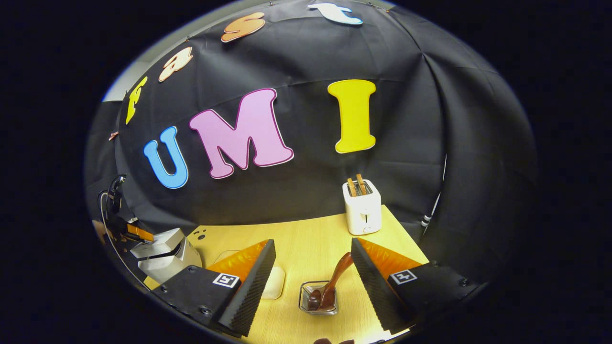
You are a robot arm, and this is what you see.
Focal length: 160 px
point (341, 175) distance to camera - 608mm
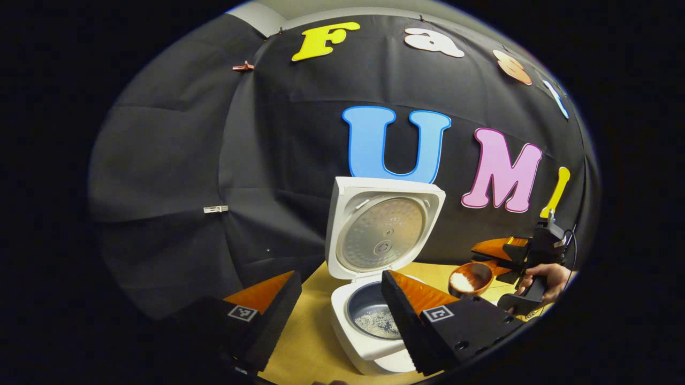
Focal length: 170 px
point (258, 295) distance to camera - 92mm
